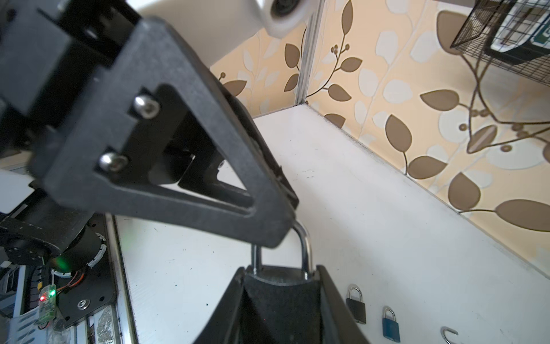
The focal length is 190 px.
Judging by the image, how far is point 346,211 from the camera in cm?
48.1

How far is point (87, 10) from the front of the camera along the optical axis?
0.202 feet

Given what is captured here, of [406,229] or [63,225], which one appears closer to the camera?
[63,225]

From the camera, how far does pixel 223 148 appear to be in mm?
68

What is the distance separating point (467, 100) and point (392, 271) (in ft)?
1.37

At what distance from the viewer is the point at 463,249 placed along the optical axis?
1.470 feet

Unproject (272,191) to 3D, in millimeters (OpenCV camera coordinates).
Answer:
(-3, 9, 71)

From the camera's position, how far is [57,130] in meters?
0.07

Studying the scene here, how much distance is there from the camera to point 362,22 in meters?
0.59

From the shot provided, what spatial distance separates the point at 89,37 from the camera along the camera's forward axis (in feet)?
0.21

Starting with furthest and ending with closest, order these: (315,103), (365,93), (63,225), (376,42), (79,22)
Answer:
(315,103) → (365,93) → (376,42) → (63,225) → (79,22)

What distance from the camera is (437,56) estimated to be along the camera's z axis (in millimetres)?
477

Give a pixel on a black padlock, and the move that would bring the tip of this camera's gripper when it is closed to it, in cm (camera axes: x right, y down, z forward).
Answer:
[280, 294], offset (0.0, -0.4, -2.0)

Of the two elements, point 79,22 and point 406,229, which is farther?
point 406,229

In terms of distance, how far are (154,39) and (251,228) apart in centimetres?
6.7

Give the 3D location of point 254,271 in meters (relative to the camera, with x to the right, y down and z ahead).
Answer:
(-0.012, 0.042, 0.084)

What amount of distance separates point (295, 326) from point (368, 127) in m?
0.70

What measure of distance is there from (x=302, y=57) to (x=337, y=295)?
844mm
